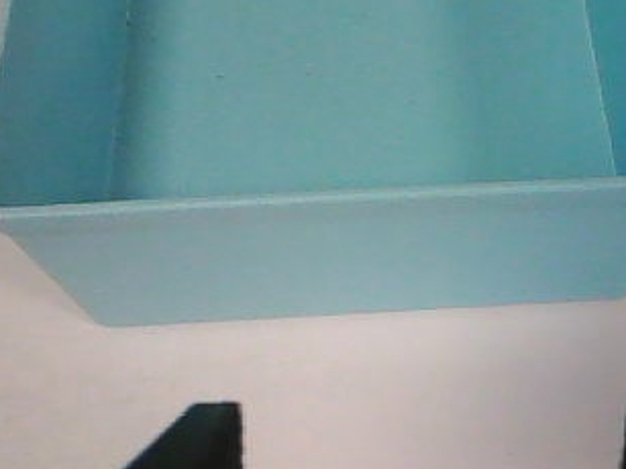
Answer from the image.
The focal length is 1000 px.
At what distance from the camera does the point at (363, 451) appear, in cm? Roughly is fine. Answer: 38cm
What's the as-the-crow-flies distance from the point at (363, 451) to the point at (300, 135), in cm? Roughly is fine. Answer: 14cm
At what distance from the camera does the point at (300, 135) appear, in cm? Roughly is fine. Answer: 44cm
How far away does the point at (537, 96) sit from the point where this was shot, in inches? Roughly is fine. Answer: 17in
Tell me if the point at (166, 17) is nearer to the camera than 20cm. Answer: nope
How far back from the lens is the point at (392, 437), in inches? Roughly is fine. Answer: 15in
